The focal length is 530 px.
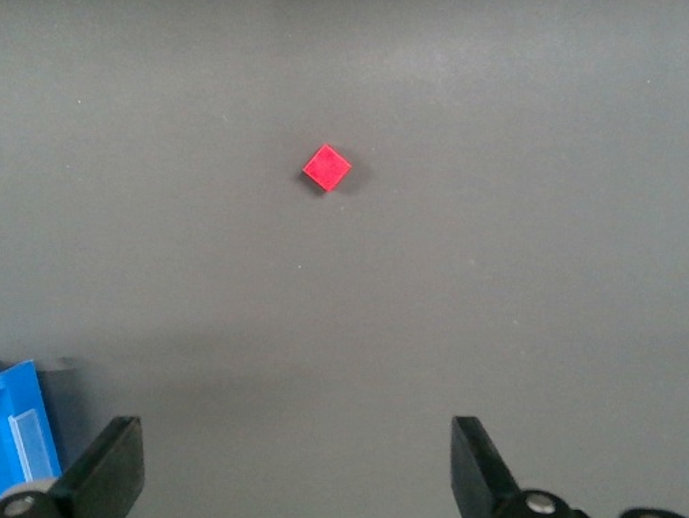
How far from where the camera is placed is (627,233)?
58.5 centimetres

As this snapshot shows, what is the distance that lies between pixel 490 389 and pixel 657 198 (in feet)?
0.903

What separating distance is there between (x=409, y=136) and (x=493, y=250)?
154 mm

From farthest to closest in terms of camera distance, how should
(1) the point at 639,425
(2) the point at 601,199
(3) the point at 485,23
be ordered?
(1) the point at 639,425 > (2) the point at 601,199 > (3) the point at 485,23

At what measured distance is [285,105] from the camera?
1.800 feet

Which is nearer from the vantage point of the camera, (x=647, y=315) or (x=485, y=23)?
(x=485, y=23)

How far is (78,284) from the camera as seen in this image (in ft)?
1.879

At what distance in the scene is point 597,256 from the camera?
23.15 inches

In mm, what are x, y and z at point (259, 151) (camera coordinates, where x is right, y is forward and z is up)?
(-91, 556, 114)

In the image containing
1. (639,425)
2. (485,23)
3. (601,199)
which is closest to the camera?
(485,23)

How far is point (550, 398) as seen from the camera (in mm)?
615

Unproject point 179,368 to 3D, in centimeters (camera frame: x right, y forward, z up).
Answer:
(-18.9, 59.3, -12.5)

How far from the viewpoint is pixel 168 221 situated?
565mm

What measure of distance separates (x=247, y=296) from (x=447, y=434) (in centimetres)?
28.1

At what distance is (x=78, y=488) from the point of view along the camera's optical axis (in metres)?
0.113

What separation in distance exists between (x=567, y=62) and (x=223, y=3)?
0.360 meters

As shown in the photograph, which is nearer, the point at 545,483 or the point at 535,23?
the point at 535,23

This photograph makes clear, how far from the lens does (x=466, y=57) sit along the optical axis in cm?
54.7

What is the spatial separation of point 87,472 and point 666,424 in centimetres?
68.1

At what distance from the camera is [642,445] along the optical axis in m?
0.629

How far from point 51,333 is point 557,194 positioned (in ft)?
1.910

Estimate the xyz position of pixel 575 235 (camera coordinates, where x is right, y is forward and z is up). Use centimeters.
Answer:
(25.1, 58.3, 2.6)
